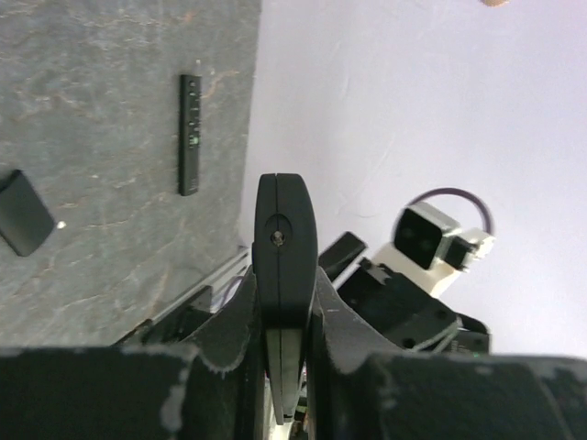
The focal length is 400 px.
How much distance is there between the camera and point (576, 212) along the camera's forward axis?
28.05 inches

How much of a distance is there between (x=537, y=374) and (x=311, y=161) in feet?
2.554

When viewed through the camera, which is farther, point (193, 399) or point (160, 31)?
point (160, 31)

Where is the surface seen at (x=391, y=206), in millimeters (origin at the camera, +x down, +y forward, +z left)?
(-26, 786, -194)

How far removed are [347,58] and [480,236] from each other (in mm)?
541

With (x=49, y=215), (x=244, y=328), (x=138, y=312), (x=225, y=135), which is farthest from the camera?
(x=225, y=135)

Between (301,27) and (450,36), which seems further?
(301,27)

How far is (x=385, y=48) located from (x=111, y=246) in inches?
23.40

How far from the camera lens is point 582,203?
0.707 metres

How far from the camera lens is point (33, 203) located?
0.291m

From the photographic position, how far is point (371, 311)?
0.963 ft

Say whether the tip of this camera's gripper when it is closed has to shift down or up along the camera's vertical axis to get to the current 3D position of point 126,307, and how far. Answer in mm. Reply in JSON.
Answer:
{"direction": "down", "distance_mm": 79}

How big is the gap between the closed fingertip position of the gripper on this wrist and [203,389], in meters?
0.105

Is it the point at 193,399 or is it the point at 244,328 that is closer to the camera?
the point at 193,399

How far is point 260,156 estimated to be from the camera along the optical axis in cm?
81.7

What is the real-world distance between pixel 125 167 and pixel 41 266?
0.129m

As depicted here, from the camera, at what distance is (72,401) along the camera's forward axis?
0.032 metres

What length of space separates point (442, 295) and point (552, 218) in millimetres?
247

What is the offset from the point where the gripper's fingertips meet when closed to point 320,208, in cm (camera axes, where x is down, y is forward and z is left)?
(-4.3, 66.7, -5.8)

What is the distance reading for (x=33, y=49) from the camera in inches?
10.85

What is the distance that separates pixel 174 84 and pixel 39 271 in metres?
0.261

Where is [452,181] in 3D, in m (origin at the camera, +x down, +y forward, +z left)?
(-0.073, 0.751, -0.303)

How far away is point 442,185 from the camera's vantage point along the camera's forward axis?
0.756 m

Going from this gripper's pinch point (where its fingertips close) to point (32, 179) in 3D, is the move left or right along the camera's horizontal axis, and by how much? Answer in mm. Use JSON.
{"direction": "left", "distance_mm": 193}

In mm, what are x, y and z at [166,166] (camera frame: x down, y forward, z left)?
(-65, 479, 154)

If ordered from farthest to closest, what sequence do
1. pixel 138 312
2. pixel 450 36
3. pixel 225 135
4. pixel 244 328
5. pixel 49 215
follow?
pixel 450 36, pixel 225 135, pixel 138 312, pixel 49 215, pixel 244 328

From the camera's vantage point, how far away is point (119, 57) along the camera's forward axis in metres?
0.365
